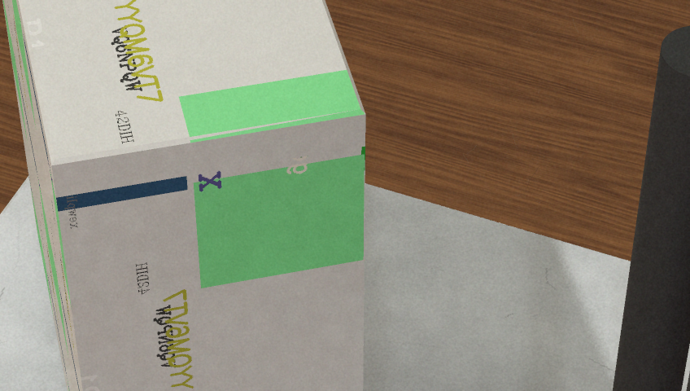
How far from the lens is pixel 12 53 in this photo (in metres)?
0.575

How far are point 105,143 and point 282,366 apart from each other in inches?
3.11

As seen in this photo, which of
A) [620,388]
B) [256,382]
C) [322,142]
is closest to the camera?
[620,388]

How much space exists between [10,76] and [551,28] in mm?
474

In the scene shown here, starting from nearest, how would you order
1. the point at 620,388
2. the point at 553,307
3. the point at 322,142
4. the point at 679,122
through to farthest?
the point at 679,122 < the point at 620,388 < the point at 322,142 < the point at 553,307

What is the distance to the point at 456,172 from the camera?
174.7 centimetres

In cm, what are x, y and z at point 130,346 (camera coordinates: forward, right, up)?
(44.3, -4.5, -3.2)

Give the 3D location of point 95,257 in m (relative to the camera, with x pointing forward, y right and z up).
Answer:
(0.422, -0.050, -0.012)

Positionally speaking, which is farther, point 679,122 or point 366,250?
point 366,250

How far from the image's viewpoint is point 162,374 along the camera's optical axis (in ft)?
1.483

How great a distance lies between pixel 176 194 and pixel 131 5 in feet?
0.145

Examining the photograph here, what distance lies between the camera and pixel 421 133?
177.9cm

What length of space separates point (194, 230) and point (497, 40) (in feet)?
4.775

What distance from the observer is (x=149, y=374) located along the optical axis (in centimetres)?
45.1

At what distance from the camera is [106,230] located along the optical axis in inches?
16.45

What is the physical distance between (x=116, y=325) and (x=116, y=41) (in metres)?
0.059

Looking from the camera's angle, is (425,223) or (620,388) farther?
(425,223)

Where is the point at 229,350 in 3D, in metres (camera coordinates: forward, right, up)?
(0.452, -0.025, -0.033)

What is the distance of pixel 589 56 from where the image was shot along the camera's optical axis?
1.847 metres

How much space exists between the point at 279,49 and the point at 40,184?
0.112 meters

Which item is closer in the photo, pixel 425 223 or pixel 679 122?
pixel 679 122

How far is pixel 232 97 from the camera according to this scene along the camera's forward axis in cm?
41.4

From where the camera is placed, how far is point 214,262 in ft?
1.416
